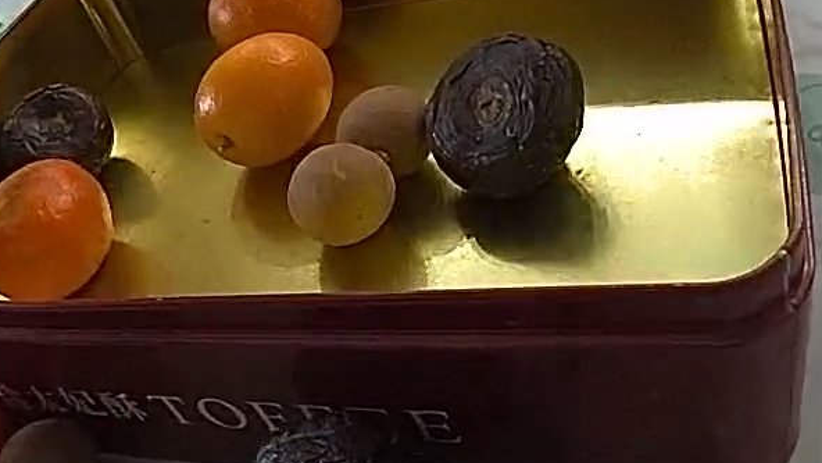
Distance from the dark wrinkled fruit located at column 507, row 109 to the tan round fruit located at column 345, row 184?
Straight line: 0.040 metres.
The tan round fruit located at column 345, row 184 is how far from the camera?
Its depth is about 0.193 metres.
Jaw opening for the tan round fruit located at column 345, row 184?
Just about 0.025 metres.
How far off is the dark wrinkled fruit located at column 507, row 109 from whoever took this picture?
Estimated at 0.183 metres.
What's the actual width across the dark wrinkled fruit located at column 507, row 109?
Roughly 0.039 metres.
